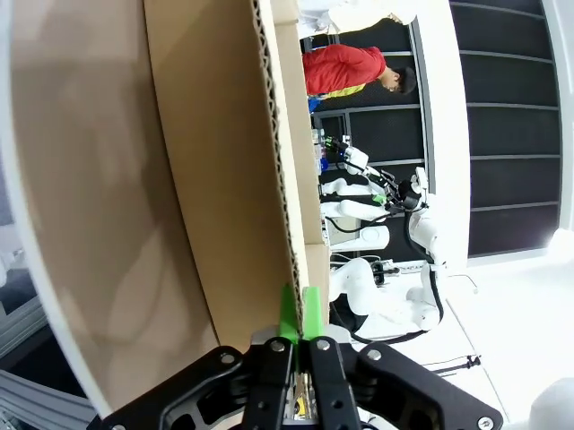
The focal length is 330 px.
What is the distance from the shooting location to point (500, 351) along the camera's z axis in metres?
3.155

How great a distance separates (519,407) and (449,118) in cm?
408.2

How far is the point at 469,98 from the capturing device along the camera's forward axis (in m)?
4.320

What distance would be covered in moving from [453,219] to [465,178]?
27.75 inches

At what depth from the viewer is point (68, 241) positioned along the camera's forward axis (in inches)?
5.00

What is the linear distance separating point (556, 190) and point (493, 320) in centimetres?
299.2

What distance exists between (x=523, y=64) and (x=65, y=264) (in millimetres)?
6267

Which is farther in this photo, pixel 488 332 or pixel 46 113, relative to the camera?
pixel 488 332

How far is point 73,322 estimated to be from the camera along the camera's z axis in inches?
4.88

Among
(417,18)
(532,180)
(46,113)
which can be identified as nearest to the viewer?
(46,113)

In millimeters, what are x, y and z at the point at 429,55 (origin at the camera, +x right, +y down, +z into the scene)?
(2164, -2492, 4172)

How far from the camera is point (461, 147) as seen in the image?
452.0 centimetres

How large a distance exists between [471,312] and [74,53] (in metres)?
4.963

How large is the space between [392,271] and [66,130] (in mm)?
2352

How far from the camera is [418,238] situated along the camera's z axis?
102.9cm

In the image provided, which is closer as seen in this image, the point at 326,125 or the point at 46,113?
the point at 46,113

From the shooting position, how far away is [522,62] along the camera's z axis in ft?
13.131

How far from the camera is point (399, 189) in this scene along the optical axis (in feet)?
3.330

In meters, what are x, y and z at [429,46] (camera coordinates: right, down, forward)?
(2.170, -2.648, 4.126)

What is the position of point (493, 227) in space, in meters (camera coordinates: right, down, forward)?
(3.607, 0.121, 4.872)

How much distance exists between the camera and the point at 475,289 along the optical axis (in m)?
4.427

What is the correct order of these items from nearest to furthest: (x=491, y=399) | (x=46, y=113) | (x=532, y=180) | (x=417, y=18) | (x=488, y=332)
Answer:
1. (x=46, y=113)
2. (x=491, y=399)
3. (x=488, y=332)
4. (x=417, y=18)
5. (x=532, y=180)

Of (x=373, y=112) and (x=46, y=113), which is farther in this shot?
(x=373, y=112)
